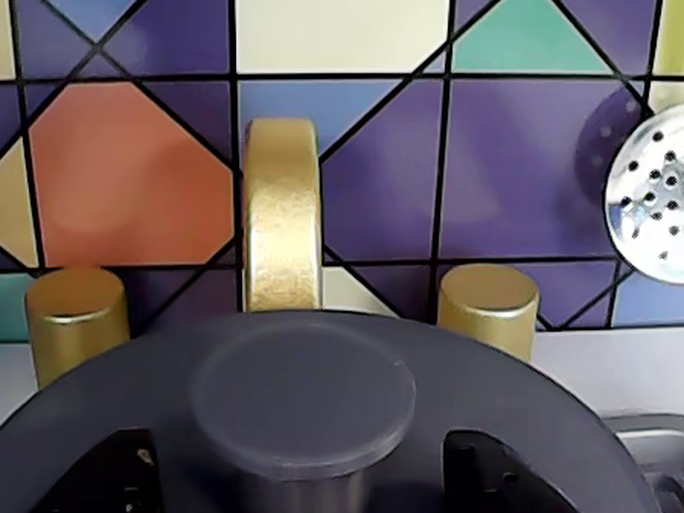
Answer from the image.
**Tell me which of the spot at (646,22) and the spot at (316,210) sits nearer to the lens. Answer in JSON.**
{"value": "spot at (316,210)"}

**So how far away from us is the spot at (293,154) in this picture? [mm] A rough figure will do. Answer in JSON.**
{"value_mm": 203}

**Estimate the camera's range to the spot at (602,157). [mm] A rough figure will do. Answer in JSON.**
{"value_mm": 275}

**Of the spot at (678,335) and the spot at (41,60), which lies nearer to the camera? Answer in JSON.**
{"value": "spot at (41,60)"}

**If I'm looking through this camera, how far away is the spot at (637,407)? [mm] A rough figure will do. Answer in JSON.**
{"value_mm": 268}

